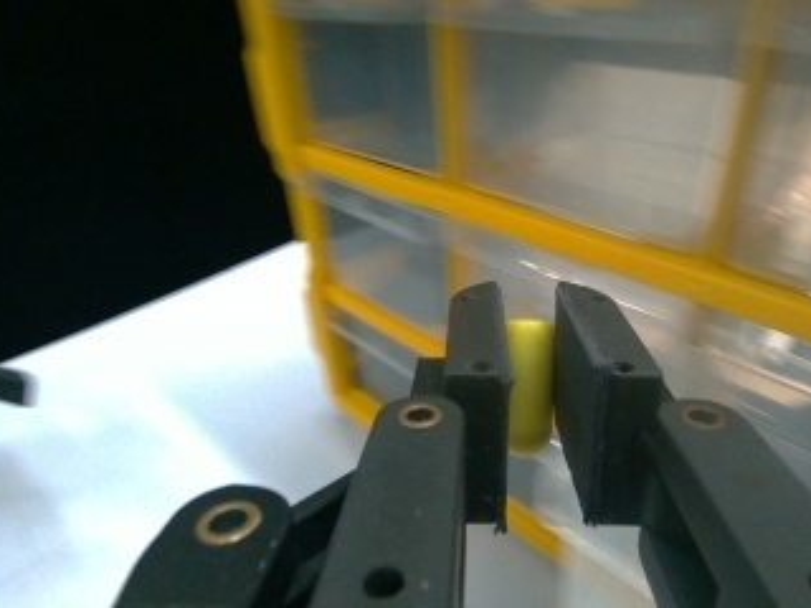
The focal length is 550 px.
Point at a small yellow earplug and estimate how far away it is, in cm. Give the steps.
Location: (528, 333)
Endpoints: (530, 320), (530, 452)
Apparent size = 452 - 320 = 132 px
True size: about 2.5 cm
Distance from the camera = focal length * true size / apparent size = 550 * 2.5 / 132 = 10.4 cm
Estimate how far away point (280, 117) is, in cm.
31.4
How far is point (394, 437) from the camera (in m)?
0.067
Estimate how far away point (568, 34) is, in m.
0.187
